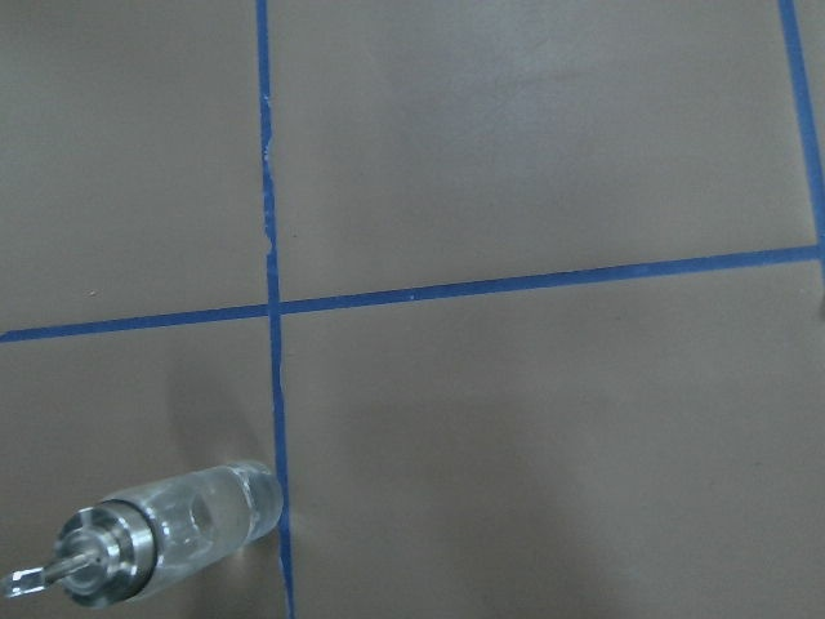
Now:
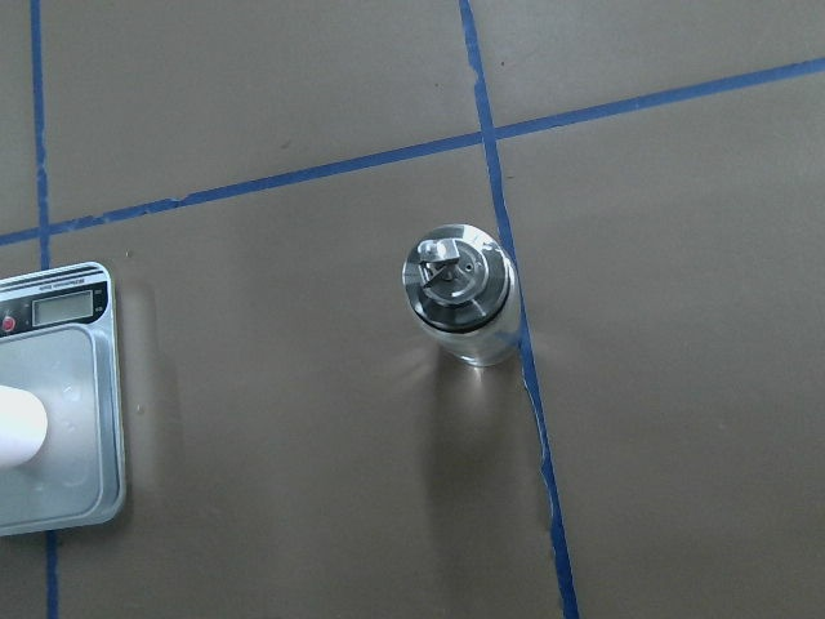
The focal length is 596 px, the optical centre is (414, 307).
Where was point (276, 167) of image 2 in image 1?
[81, 316]
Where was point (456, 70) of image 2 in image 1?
[252, 238]
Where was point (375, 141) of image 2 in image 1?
[172, 301]
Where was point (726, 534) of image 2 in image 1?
out of view
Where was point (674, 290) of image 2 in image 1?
[422, 488]
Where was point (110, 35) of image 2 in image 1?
out of view
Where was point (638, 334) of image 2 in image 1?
[384, 527]
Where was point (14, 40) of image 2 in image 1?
out of view
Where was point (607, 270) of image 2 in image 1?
[365, 460]
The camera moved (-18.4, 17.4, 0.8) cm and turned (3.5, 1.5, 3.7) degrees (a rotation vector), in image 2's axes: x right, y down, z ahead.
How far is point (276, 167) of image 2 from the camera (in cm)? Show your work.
Match in image 1: (81, 316)
Lens distortion: small
Without the rotation = (81, 316) rotated by (-3.5, -1.5, -3.7) degrees = (61, 375)
Parallax in x = 61 - 276 = -215 px
Pixels from centre = 61 - 414 = -353 px
Depth = (focal length * move right - pixels from centre * move ahead) / parallax = (596 * (-18.4) - (-353) * 0.8) / (-215) = (-10966.4 - (-282.4)) / (-215) = -10684 / (-215) = 49.7 cm
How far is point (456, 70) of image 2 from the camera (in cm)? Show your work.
Match in image 1: (252, 238)
Lens distortion: small
Without the rotation = (252, 238) rotated by (-3.5, -1.5, -3.7) degrees = (233, 285)
Parallax in x = 233 - 456 = -223 px
Pixels from centre = 233 - 414 = -181 px
Depth = (focal length * move right - pixels from centre * move ahead) / parallax = (596 * (-18.4) - (-181) * 0.8) / (-223) = (-10966.4 - (-144.8)) / (-223) = -10821.6 / (-223) = 48.5 cm
